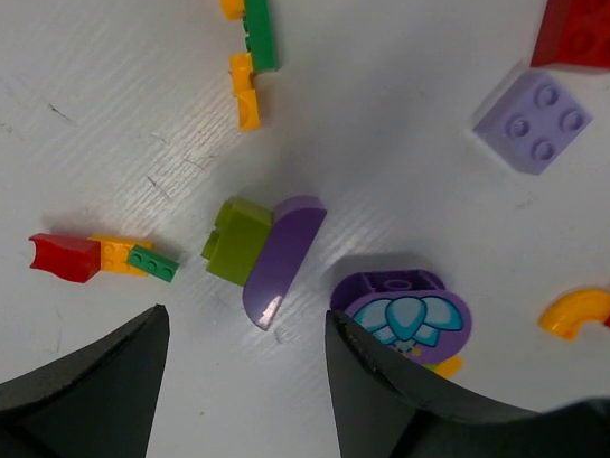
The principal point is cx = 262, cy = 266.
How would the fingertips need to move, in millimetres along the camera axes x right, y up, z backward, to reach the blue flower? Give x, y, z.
[72, -5, -54]

